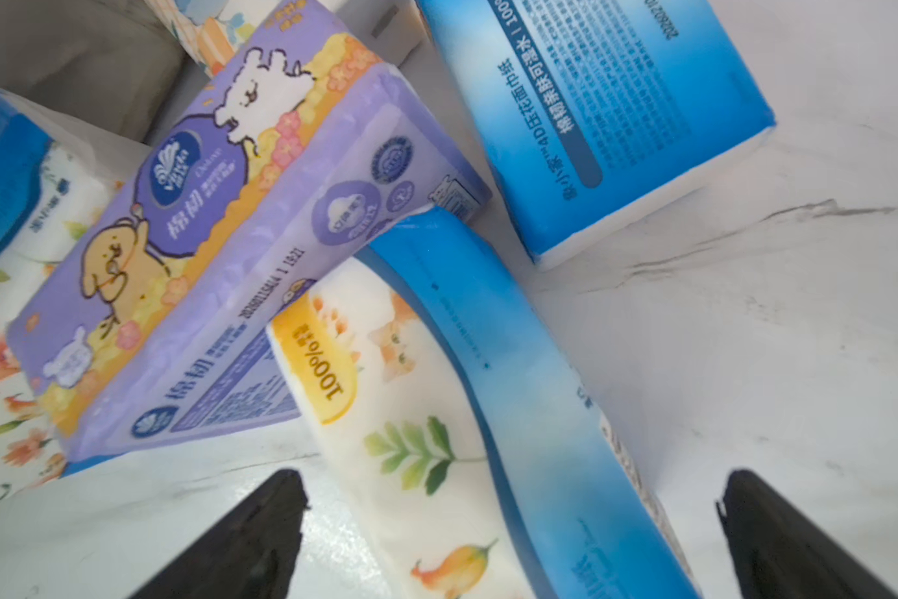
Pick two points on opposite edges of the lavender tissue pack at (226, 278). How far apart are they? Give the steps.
Physical span ~ 13.5 cm
Endpoints: (69, 457), (403, 79)
Span in the image = sqrt((403 - 69)**2 + (457 - 79)**2) = 504 px
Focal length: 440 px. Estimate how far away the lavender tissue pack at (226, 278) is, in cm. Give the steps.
Distance = focal length * physical span / span in the image = 440 * 13.5 / 504 = 11.8 cm
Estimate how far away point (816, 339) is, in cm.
19.1
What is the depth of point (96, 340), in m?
0.124
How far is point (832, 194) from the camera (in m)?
0.197
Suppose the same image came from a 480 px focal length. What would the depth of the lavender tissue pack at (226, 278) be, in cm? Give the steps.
Distance = focal length * physical span / span in the image = 480 * 13.5 / 504 = 12.9 cm
